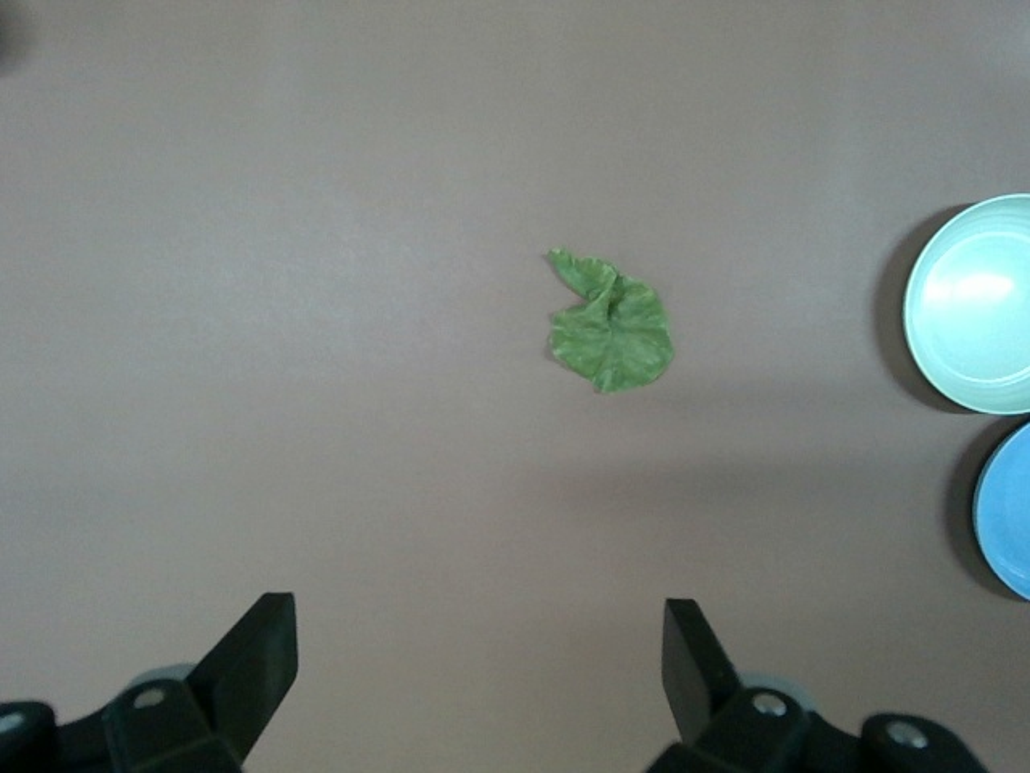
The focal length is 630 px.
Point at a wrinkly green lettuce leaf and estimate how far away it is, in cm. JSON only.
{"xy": [613, 338], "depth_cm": 58.0}
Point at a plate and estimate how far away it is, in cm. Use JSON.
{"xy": [968, 297], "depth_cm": 57.3}
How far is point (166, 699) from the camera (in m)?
0.11
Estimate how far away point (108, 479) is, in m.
0.60
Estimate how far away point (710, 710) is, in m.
0.11
